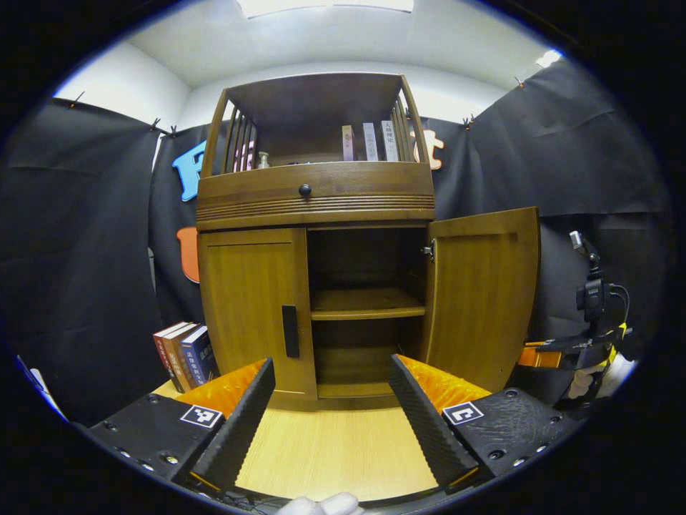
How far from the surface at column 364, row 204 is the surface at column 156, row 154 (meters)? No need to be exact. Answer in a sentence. The distance from the surface at column 156, row 154 to the surface at column 364, row 204 is 1.21 meters.
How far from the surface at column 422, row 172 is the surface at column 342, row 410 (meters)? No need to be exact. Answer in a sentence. The distance from the surface at column 342, row 410 to the surface at column 422, row 172 is 0.73 meters.
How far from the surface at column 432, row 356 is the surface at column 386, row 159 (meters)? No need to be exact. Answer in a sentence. The distance from the surface at column 386, row 159 to the surface at column 432, row 356 is 0.64 meters.
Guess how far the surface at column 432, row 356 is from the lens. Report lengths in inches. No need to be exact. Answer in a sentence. In this image, the depth of the surface at column 432, row 356 is roughly 17 inches.
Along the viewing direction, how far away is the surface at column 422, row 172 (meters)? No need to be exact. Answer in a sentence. Measured from the camera, the surface at column 422, row 172 is 0.45 meters away.
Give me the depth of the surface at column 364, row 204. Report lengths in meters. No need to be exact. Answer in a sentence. The camera sees the surface at column 364, row 204 at a depth of 0.45 meters.
